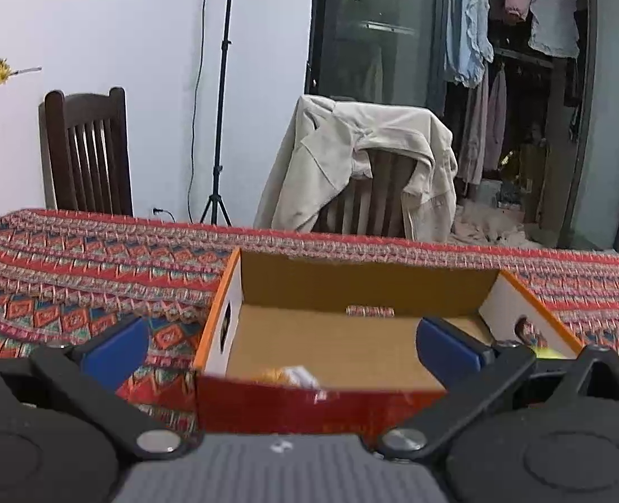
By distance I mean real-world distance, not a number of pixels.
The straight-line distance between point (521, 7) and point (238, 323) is 2772 millimetres.
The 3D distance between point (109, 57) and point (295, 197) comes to 675 millimetres.
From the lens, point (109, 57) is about 982 millimetres away.
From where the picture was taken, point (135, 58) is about 1148 millimetres away.
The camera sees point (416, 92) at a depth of 2011 millimetres.
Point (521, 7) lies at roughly 2145 millimetres from the camera.
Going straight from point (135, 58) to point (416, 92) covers 1417 millimetres.
